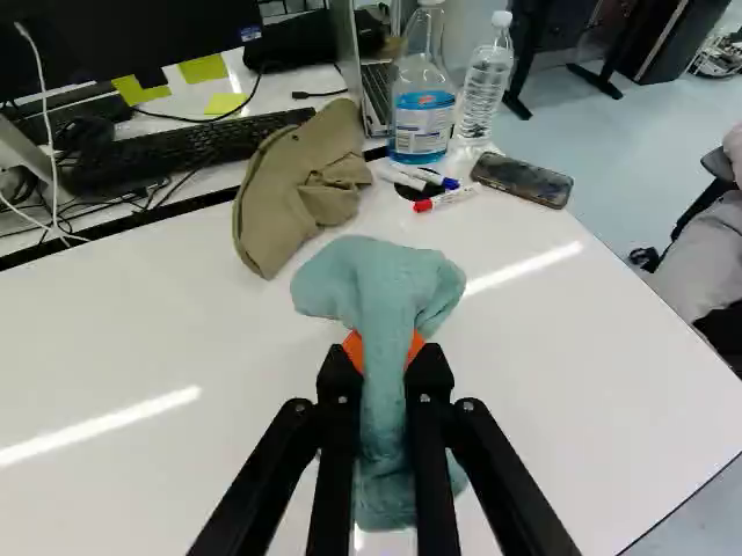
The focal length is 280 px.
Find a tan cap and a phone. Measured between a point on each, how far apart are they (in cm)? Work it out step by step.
Tan cap: at (297, 191), depth: about 41.3 cm
Phone: at (522, 180), depth: about 46.9 cm
Offset in the image plane: about 36.9 cm
Depth offset = 46.9 - 41.3 = 5.6 cm
Total distance = sqrt(offset in the image plane^2 + depth offset^2) = sqrt(36.9^2 + 5.6^2) = 37.3 cm
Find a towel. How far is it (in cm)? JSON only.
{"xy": [382, 284], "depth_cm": 13.3}
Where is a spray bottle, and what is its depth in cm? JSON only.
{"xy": [420, 109], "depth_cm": 42.7}
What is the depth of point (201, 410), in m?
0.297
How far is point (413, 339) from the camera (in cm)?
13.3
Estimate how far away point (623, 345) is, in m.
0.332
